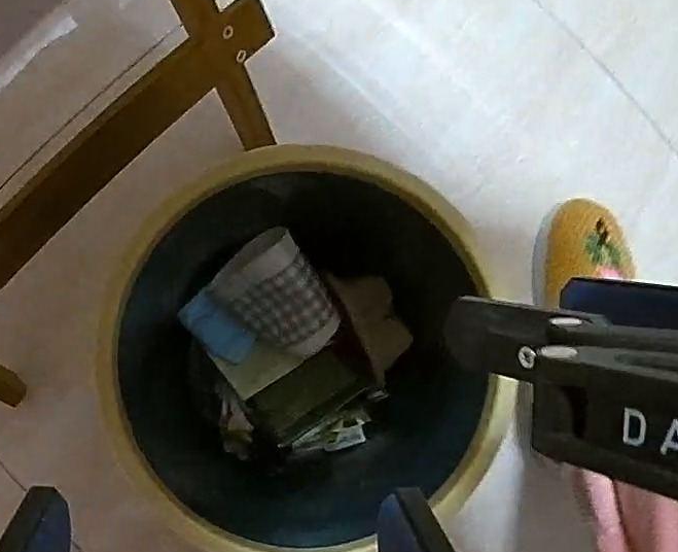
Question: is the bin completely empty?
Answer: no, there's trash in it.

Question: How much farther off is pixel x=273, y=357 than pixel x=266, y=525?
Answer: Compared with pixel x=266, y=525, pixel x=273, y=357 is farther from the lens by 0.094 m.

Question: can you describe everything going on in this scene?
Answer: a round bin with a dark inside and a yellowish rim sits on a pale tiled floor, holding a checkered paper cup and some other scraps. a brown wooden frame is at the upper left, and a yellow knitted-looking slipper with a small design is on the right. black gripper parts poke in from the right and bottom edges.

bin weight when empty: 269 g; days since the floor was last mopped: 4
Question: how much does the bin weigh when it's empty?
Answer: it weighs 269 g when empty.

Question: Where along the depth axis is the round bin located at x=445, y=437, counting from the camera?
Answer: The round bin located at x=445, y=437 is at a depth of 0.390 m.

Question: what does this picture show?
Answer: it's a look down into a round bin with some trash in it, with black gripper parts around the edges.

